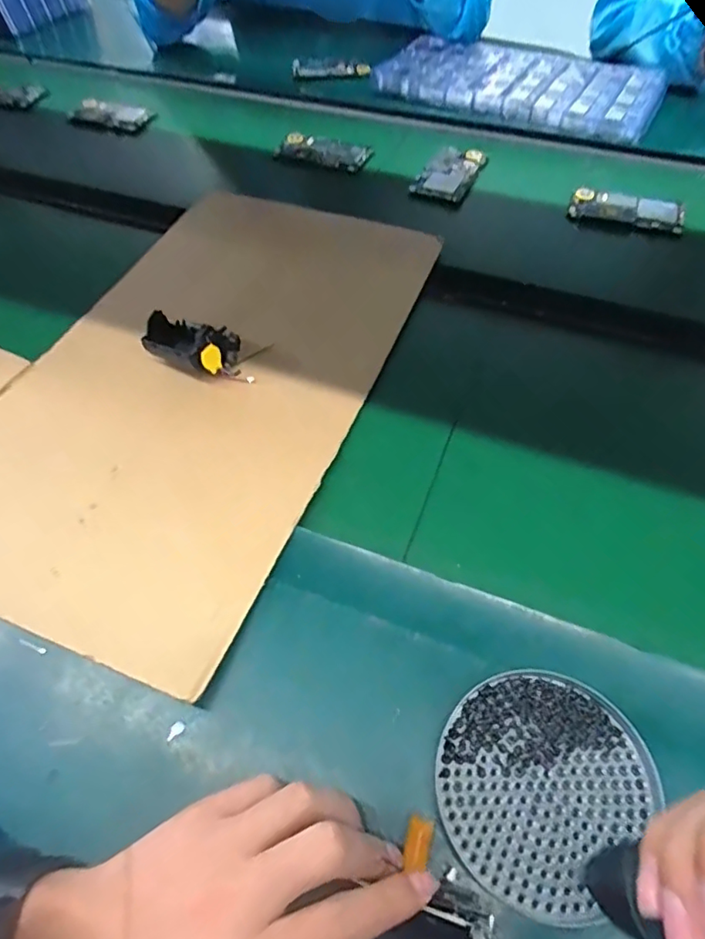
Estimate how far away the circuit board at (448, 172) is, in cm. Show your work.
Edges: (409, 192), (486, 155)
Real size: about 10.7 cm
Size in pixels = sqrt((486 - 409)^2 + (192 - 155)^2) = 85 px
Focal length: about 550 px
Depth = focal length * real size / size in pixels = 550 * 10.7 / 85 = 69.2 cm
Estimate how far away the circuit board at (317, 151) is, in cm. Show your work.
Edges: (279, 144), (366, 162)
Real size: about 11.7 cm
Size in pixels = sqrt((366 - 279)^2 + (162 - 144)^2) = 89 px
Depth = focal length * real size / size in pixels = 550 * 11.7 / 89 = 72.3 cm
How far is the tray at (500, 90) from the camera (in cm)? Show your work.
Edges: (380, 63), (657, 112)
Real size: about 41.9 cm
Size in pixels = sqrt((657 - 380)^2 + (112 - 63)^2) = 281 px
Depth = focal length * real size / size in pixels = 550 * 41.9 / 281 = 82.0 cm
